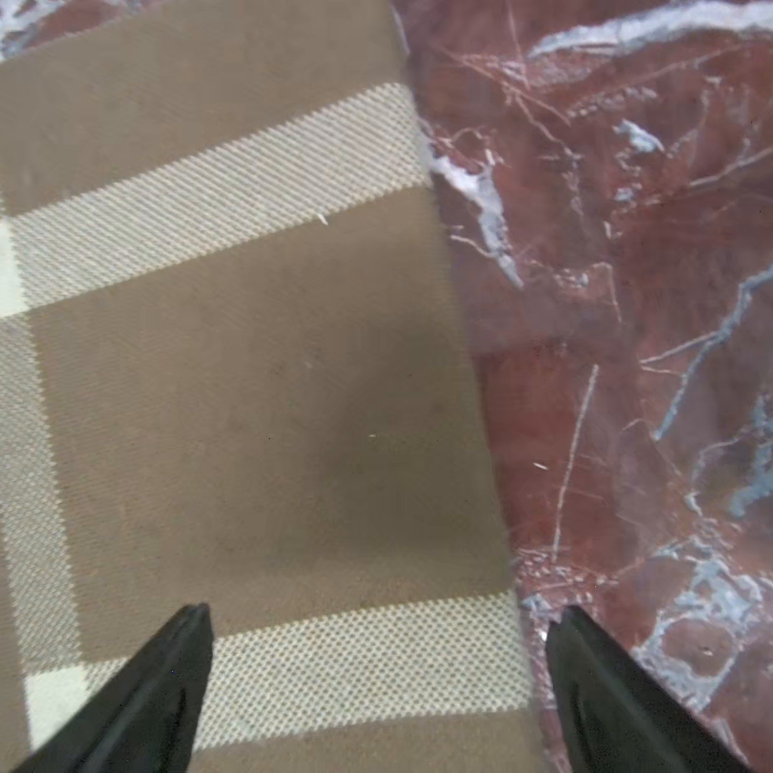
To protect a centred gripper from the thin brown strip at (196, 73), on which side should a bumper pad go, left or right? left
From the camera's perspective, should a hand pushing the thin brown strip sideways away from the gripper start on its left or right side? right
